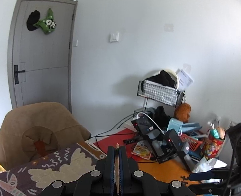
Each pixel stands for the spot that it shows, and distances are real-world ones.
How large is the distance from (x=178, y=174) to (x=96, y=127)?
43.37 inches

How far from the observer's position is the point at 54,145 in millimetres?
548

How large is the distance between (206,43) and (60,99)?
1.753 m

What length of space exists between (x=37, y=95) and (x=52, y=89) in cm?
22.0

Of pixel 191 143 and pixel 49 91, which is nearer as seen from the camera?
pixel 191 143

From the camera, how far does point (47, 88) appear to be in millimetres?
1412

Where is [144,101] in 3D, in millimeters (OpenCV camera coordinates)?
(179, 22, 888)

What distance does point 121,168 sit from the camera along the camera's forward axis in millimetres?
78

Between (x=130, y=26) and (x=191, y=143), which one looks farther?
(x=130, y=26)

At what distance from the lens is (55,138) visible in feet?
1.813

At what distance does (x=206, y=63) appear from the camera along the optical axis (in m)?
0.556

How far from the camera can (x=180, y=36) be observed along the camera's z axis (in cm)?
62.9

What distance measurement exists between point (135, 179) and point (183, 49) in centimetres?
77.4

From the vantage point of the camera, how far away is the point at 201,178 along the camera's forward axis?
0.172 m

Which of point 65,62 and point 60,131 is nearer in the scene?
point 60,131

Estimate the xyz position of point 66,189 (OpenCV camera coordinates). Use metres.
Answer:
(-0.033, 0.054, 0.054)

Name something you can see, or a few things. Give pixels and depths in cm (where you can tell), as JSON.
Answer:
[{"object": "wooden chopstick", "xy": [117, 170]}, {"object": "tan upholstered chair", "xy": [39, 130], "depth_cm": 52.5}, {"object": "grey door", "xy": [43, 54], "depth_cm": 124.5}, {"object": "black lever handle", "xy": [16, 72], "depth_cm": 103.1}]

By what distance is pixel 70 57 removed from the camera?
1.538m
